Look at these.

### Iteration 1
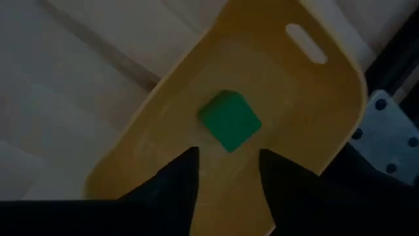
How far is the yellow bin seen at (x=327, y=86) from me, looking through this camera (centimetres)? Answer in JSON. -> {"answer_cm": 14.5}
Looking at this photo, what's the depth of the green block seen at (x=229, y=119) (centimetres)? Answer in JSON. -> {"answer_cm": 14.2}

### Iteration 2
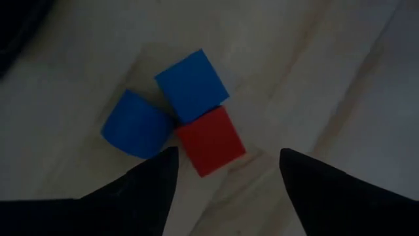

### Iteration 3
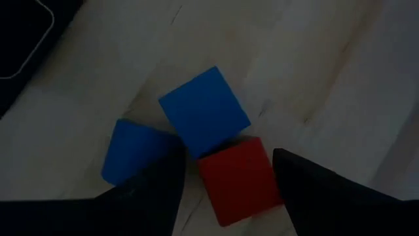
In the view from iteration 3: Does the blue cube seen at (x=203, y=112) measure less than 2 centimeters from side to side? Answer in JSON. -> {"answer": false}
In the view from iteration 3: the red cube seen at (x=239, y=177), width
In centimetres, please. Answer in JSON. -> {"answer_cm": 3.0}
